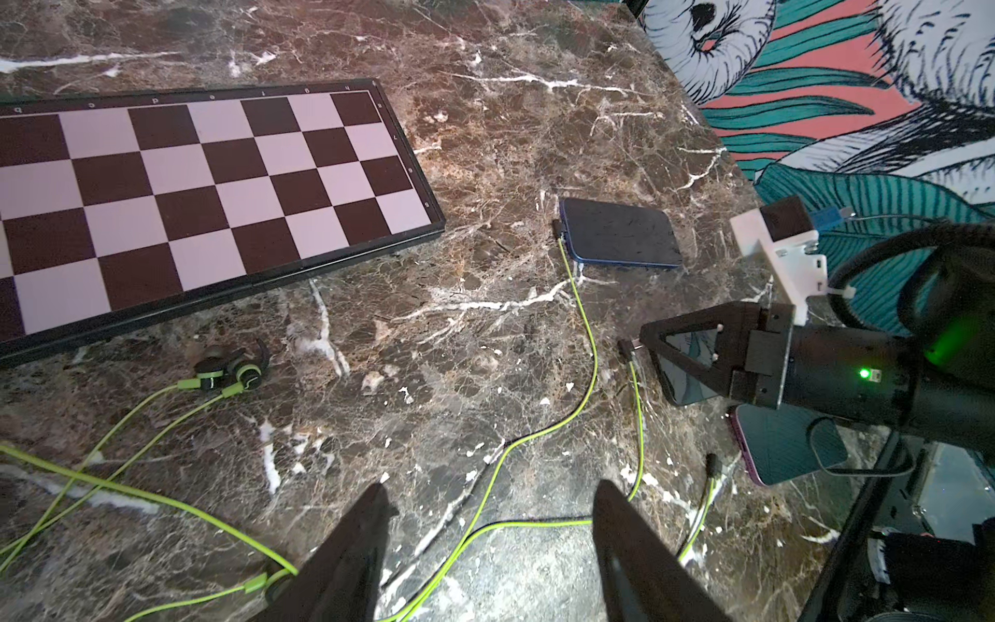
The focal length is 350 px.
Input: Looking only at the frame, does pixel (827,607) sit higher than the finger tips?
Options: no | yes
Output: no
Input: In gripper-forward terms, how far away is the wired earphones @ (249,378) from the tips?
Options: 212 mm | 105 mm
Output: 105 mm
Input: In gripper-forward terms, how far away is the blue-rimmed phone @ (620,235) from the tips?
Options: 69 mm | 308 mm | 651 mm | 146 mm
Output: 308 mm
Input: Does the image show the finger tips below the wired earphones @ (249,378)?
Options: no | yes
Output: yes
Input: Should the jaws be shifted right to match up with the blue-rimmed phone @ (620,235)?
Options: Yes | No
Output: Yes
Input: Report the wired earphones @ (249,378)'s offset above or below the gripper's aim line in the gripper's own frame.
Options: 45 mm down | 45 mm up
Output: 45 mm down
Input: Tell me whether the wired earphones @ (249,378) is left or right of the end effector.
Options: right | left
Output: left
